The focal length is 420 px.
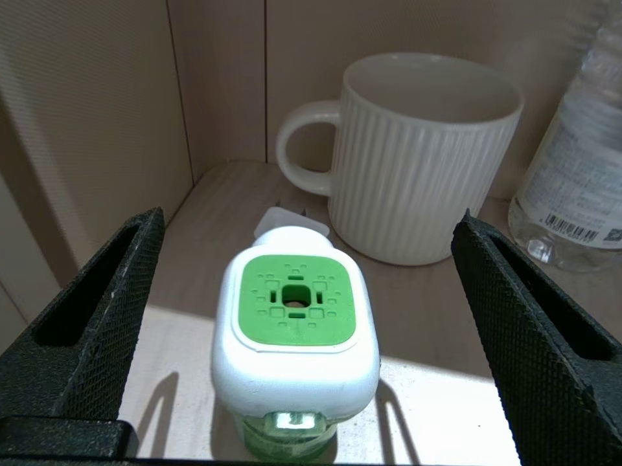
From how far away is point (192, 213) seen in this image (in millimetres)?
285

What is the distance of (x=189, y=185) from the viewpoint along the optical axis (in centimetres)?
30.2

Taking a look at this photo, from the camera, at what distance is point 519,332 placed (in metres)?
0.091

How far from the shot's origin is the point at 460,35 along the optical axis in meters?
0.258

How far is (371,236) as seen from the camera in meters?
0.249

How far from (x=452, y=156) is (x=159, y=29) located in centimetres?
17.1

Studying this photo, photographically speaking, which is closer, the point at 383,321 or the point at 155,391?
the point at 155,391

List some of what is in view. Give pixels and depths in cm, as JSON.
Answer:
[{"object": "mug", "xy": [411, 162], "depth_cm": 21.1}]

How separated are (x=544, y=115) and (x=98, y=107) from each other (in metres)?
0.264

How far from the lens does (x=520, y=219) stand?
0.273 m

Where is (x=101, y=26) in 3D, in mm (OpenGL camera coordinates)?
(-91, 90, -175)

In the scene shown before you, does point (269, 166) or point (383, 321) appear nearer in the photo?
point (383, 321)

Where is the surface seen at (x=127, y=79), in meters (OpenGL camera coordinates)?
(-0.091, 0.076, -0.201)

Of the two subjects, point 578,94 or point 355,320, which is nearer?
point 355,320

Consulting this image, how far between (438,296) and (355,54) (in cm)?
16.0

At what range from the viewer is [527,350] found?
89 mm

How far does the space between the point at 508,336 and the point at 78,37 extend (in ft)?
0.596

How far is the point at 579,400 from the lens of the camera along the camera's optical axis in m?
0.074
